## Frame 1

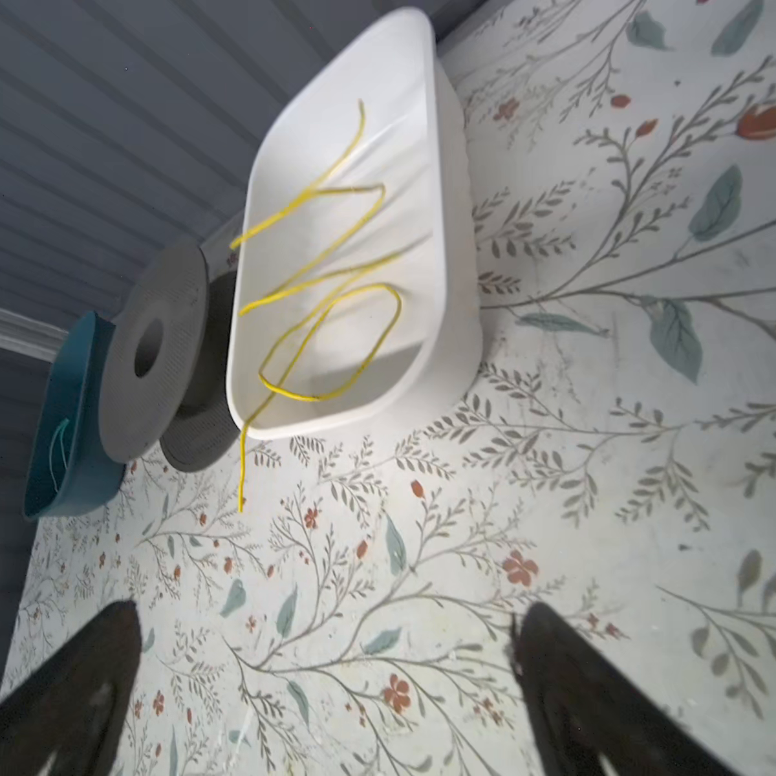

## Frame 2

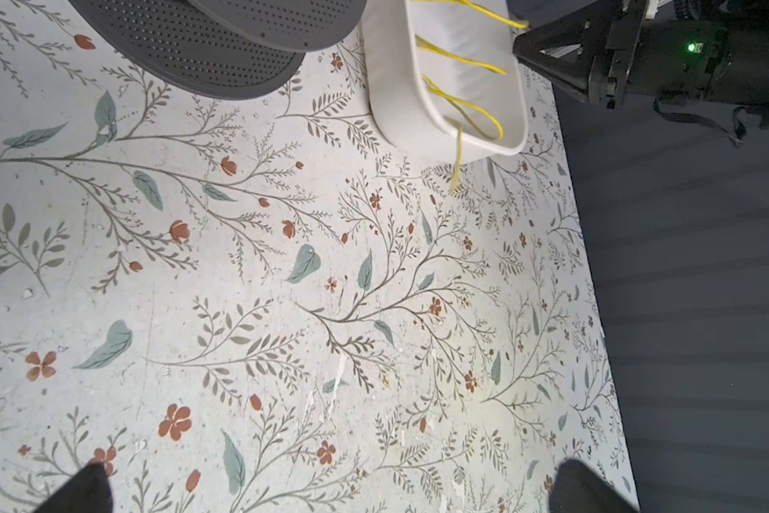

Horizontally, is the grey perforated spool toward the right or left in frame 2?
Left

